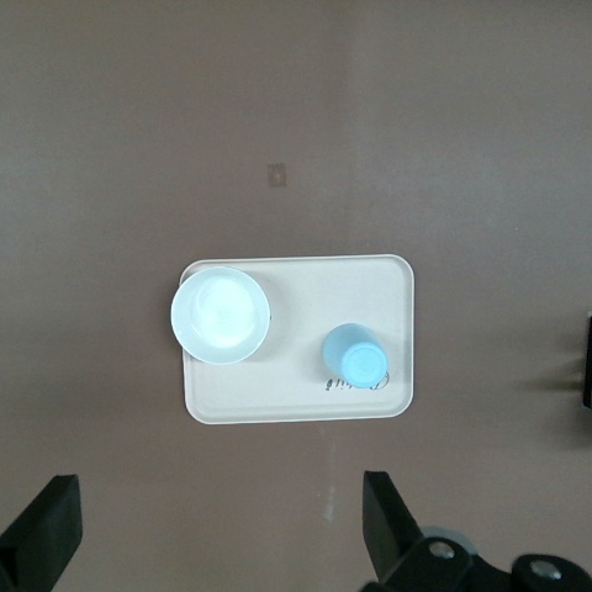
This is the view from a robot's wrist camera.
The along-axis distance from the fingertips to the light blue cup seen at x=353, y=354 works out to 0.391 m.
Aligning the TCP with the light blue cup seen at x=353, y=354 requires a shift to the right.
